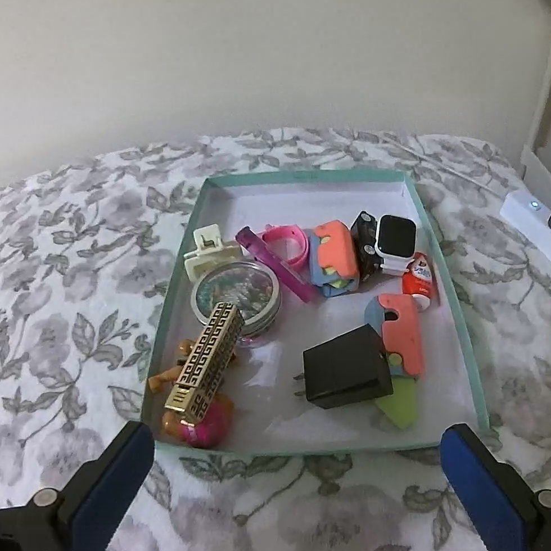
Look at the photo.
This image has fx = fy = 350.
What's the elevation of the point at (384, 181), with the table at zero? 1.7 centimeters.
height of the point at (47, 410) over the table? 0.0 centimeters.
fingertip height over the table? 10.5 centimeters.
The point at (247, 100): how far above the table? 4.9 centimeters.
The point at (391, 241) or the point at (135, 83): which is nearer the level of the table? The point at (391, 241).
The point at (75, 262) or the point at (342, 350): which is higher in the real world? The point at (342, 350).
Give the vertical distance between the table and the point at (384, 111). 2.9 centimeters.
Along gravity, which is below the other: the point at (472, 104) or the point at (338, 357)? The point at (338, 357).
